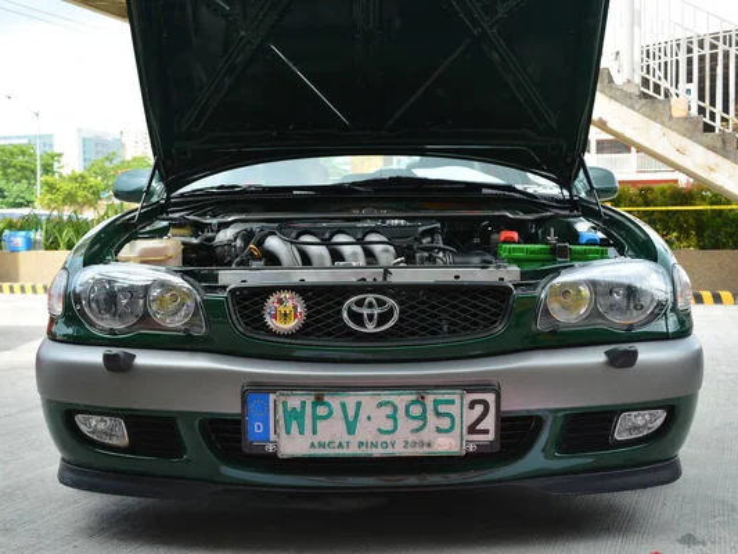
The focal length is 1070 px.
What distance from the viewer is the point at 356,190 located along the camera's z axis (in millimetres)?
4309

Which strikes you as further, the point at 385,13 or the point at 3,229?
the point at 3,229

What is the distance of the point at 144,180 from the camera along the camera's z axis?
445 centimetres

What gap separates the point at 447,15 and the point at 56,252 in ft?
51.3

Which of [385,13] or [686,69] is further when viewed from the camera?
[686,69]

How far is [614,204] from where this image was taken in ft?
51.8

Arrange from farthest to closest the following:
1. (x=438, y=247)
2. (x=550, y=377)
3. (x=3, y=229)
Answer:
1. (x=3, y=229)
2. (x=438, y=247)
3. (x=550, y=377)

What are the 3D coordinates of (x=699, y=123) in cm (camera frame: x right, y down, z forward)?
(407, -188, 1305)

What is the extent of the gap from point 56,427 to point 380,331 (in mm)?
1011

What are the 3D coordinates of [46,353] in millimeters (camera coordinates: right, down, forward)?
(-949, 226, 3144)

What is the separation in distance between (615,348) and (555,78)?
1.44 meters

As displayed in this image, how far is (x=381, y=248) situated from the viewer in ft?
12.0

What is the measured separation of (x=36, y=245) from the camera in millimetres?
19482

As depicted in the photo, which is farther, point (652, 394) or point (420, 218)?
point (420, 218)

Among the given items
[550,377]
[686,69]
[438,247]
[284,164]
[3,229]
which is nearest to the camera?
[550,377]

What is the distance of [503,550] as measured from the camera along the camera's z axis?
3.07 m

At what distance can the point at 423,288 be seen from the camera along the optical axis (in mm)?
3040

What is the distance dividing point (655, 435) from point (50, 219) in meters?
18.1

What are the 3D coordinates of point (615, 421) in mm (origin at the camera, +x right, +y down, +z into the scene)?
(704, 413, 3034)

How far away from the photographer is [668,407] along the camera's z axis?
10.1ft

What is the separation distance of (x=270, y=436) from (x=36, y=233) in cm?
1766

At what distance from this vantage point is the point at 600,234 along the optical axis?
3.71m

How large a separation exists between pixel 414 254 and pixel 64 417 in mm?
1255
